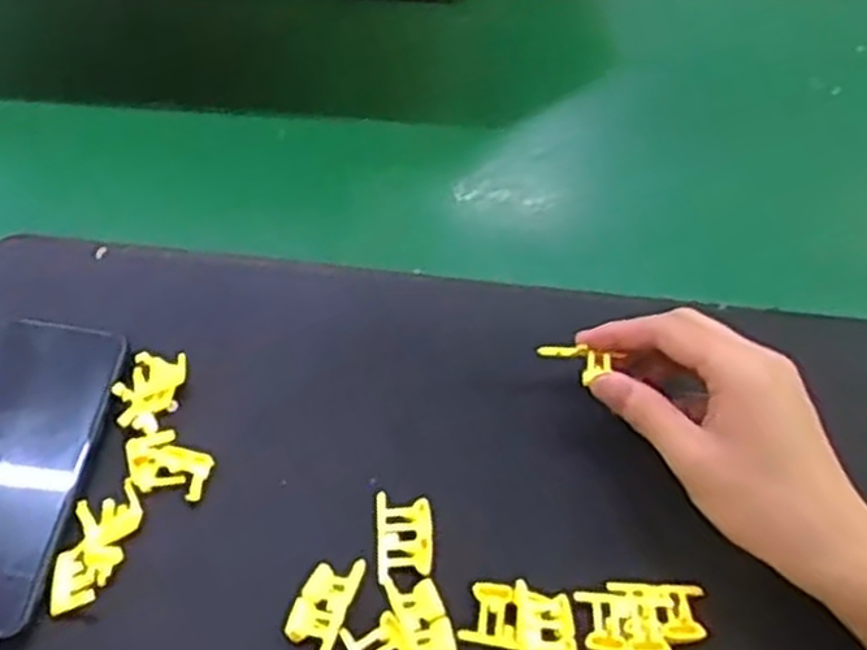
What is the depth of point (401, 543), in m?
0.464
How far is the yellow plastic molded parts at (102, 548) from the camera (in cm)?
46.1
